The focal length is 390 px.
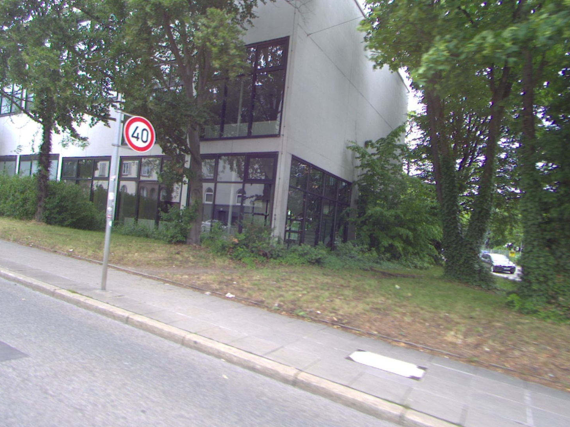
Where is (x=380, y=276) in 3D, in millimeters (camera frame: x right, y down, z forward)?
(2894, 1848, 11831)

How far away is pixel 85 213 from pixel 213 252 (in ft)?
27.1

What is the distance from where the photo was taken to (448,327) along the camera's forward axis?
231 inches

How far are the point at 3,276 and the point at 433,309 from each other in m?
7.89

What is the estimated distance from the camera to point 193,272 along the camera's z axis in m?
8.73

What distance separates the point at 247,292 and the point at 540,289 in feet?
18.4

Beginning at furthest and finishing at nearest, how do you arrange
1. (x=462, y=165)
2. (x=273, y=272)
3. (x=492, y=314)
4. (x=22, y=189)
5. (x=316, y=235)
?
(x=462, y=165)
(x=316, y=235)
(x=22, y=189)
(x=273, y=272)
(x=492, y=314)

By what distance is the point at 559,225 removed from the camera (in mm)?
7739

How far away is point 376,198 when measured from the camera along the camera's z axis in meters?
18.9

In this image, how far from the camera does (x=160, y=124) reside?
9945 millimetres

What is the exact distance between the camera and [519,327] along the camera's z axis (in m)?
6.18

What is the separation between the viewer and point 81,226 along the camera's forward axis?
16.5 metres

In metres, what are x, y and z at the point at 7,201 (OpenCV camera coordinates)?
(-12.06, -0.51, 16.43)

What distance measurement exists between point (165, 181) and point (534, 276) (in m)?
9.89

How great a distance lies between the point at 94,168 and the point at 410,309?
57.6 ft

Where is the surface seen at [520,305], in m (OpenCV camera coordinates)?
(4.52, 1.72, 7.56)

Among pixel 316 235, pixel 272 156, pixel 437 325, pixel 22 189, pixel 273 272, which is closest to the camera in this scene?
pixel 437 325

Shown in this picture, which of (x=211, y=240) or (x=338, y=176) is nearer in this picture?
(x=211, y=240)

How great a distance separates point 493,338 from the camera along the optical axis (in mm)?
5626

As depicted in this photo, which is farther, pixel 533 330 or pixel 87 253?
pixel 87 253

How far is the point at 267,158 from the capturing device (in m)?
14.2

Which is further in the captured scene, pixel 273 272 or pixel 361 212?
pixel 361 212

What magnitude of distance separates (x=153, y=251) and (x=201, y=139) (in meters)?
6.36
